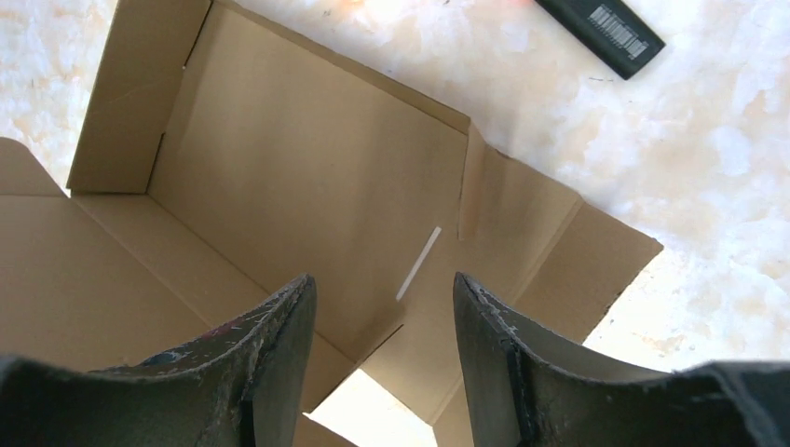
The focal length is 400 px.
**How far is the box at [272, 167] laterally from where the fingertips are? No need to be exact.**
left by 0.09 m

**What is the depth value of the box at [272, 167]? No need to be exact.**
0.31 m

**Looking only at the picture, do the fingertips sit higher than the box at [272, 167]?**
no

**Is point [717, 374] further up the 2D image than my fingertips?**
no

